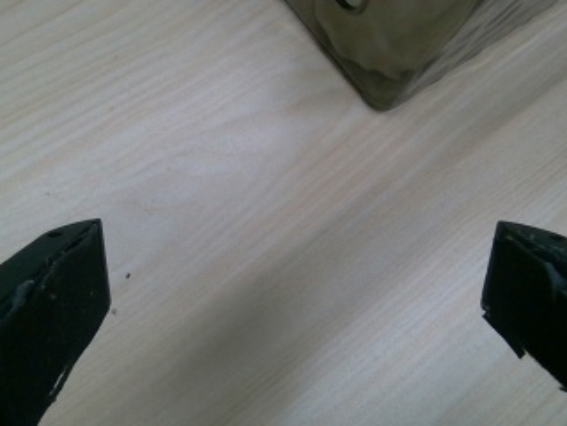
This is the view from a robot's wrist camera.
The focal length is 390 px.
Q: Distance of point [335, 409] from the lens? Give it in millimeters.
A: approx. 152 mm
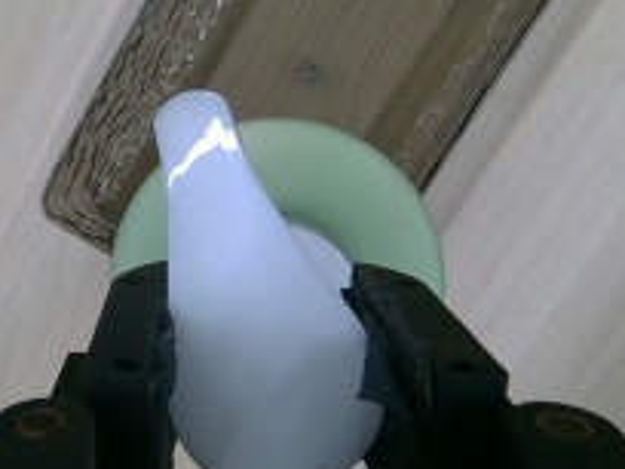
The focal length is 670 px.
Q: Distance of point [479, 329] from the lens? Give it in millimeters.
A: approx. 397 mm
